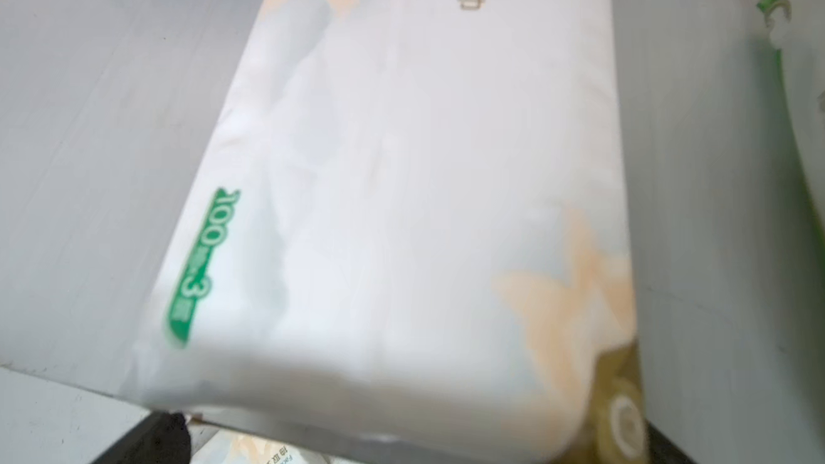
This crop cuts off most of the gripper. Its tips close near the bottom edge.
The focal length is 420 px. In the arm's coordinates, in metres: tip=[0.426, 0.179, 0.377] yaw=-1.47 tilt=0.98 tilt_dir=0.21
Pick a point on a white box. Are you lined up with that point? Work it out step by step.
White box: at (407, 154)
Going straight down, the gripper lands at: (394, 439)
Error right in the image ≈ 0.012 m
Error up in the image ≈ 0.046 m
Image right, in the arm's axes = (cos(yaw), sin(yaw)) = (cos(-1.47), sin(-1.47)) = (0.101, -0.995)
Image up, in the arm's axes = (-sin(yaw), cos(yaw)) = (0.995, 0.101)
Move = error right * image right + error up * image up = 0.012 * (0.101, -0.995) + 0.046 * (0.995, 0.101) = (0.047, -0.007) m
New position = tip + move = (0.426, 0.179) + (0.047, -0.007) = (0.473, 0.172) m
Distance to move = sqrt(0.047^2 + (-0.007)^2) = 0.048 m
Lined up (within 0.02 m)? 0.048 >= 0.02, so no
